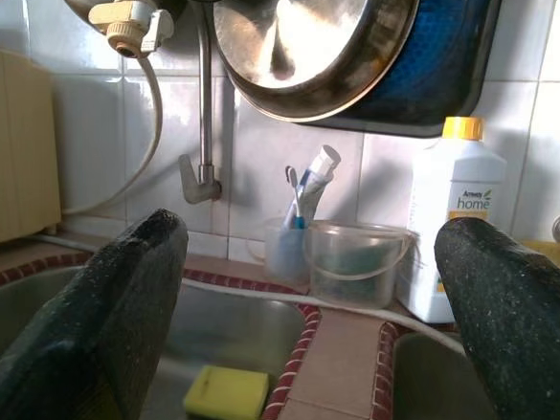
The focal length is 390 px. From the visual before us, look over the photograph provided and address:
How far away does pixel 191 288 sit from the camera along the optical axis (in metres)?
0.526

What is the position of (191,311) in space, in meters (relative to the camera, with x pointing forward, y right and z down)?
(0.537, -0.123, 0.143)

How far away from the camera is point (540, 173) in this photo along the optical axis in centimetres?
46.3

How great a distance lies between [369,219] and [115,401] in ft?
1.636

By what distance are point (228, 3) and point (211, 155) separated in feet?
0.658

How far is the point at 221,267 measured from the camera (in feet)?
1.870

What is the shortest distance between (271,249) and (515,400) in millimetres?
451

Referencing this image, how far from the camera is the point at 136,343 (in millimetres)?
68

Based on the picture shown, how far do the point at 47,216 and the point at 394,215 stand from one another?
0.556 m

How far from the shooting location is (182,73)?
57.8cm

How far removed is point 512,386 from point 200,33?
1.800ft

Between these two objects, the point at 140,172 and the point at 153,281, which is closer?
the point at 153,281

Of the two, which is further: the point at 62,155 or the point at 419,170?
the point at 62,155

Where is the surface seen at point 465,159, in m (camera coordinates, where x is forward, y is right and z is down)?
(0.398, 0.194, -0.053)

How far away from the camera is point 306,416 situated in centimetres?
28.3

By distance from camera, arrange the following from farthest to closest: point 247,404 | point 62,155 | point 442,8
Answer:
1. point 62,155
2. point 247,404
3. point 442,8

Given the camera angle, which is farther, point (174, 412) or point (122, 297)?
point (174, 412)

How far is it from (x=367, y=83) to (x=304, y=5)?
0.367ft

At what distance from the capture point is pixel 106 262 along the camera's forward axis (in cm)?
6.8

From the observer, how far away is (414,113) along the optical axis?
1.486 ft

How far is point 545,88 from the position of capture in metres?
0.448

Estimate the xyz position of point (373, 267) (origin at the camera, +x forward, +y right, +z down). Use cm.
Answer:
(42.3, 10.4, 6.4)

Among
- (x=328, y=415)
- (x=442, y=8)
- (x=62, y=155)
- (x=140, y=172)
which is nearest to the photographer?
(x=328, y=415)
